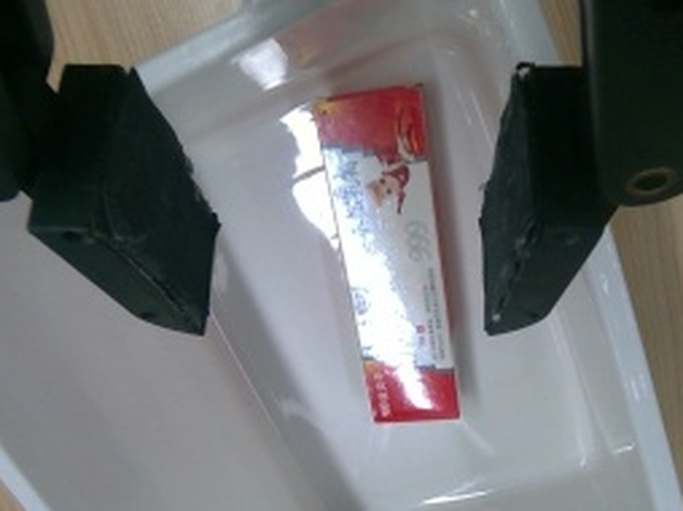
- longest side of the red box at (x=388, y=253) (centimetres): 14.2
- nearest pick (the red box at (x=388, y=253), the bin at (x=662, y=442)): bin
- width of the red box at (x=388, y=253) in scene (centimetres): 3.9
